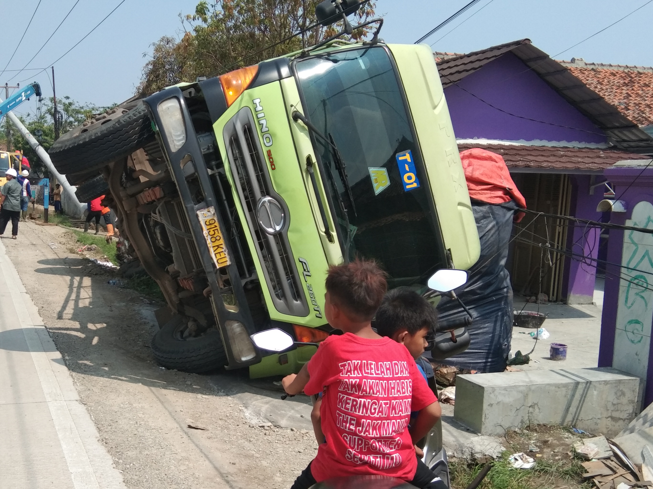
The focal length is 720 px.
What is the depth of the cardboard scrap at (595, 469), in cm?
484.0
